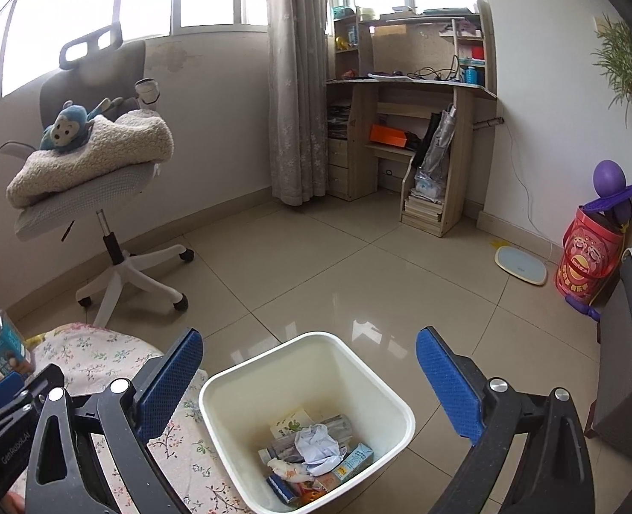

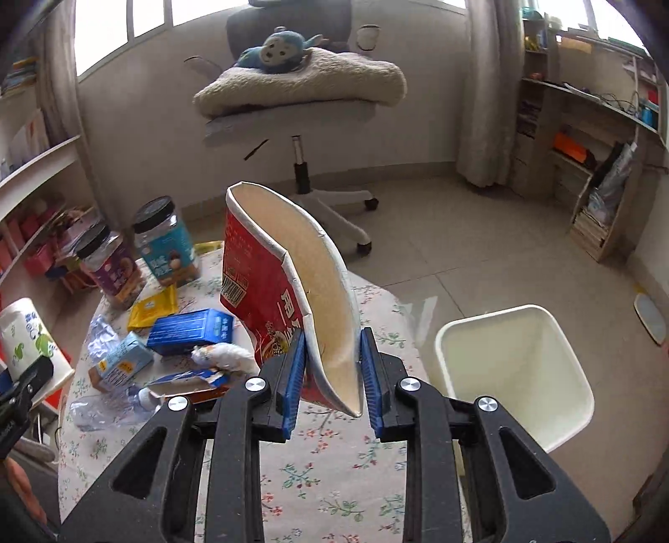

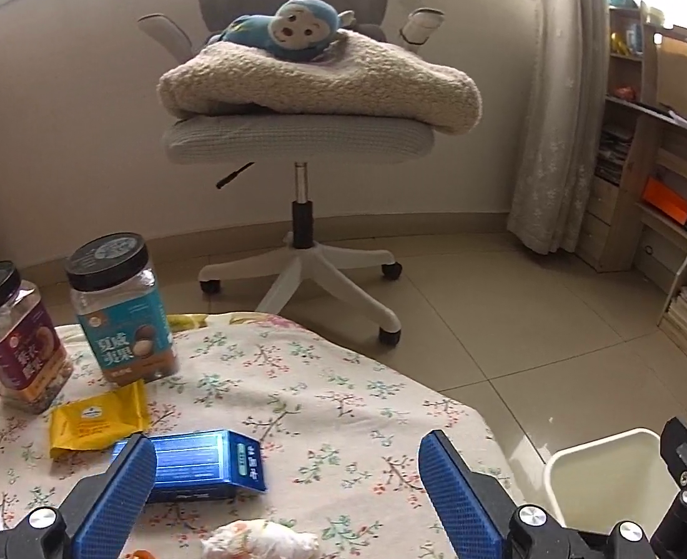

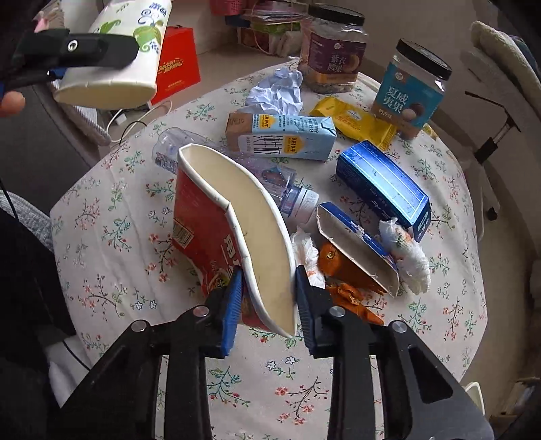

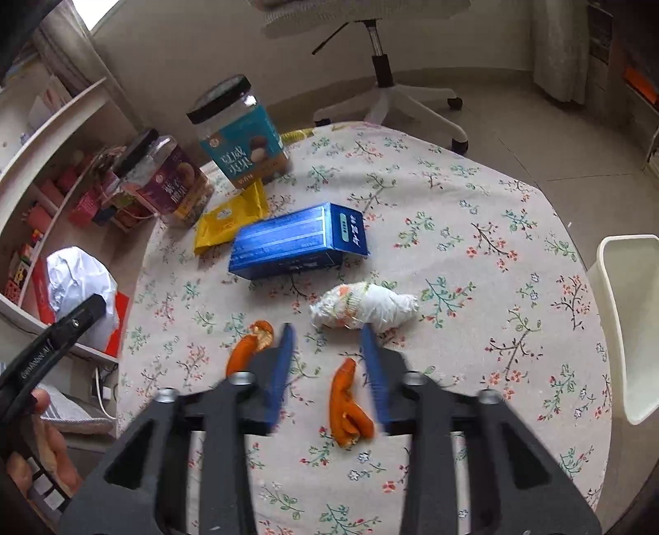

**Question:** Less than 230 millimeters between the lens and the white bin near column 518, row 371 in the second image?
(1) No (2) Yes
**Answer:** (1) No

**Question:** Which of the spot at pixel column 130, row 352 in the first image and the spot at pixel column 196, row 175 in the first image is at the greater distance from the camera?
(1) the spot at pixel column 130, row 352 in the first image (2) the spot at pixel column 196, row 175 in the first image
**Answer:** (2) the spot at pixel column 196, row 175 in the first image

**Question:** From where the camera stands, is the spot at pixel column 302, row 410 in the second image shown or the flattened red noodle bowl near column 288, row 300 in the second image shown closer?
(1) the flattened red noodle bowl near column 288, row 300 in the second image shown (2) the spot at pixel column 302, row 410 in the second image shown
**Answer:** (1) the flattened red noodle bowl near column 288, row 300 in the second image shown

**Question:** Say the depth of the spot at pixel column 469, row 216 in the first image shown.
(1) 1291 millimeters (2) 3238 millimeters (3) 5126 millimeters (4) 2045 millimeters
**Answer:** (1) 1291 millimeters

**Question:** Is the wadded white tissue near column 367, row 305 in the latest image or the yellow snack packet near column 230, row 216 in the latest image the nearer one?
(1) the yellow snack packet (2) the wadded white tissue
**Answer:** (2) the wadded white tissue

